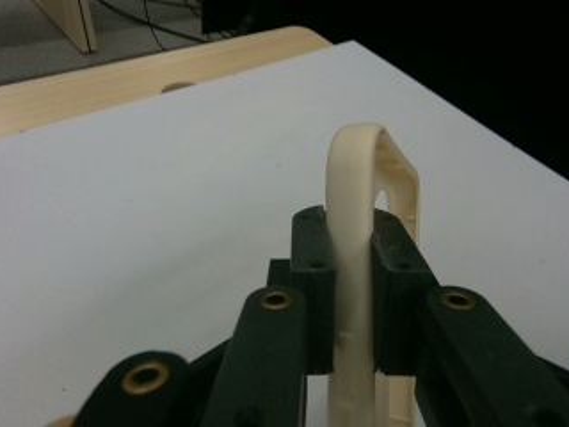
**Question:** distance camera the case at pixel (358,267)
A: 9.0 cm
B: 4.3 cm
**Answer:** A

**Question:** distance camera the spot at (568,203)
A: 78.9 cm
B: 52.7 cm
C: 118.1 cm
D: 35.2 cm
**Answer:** D

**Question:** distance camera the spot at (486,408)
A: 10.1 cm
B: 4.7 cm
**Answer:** B

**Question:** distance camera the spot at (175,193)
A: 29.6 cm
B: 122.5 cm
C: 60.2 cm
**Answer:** A

